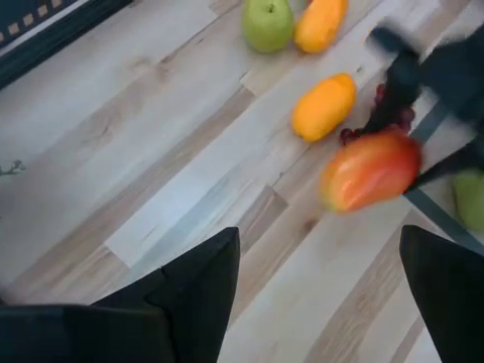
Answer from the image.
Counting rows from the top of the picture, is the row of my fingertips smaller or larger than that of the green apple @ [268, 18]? larger
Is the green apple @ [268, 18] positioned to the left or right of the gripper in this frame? left
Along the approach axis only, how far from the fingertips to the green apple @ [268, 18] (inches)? 14.9
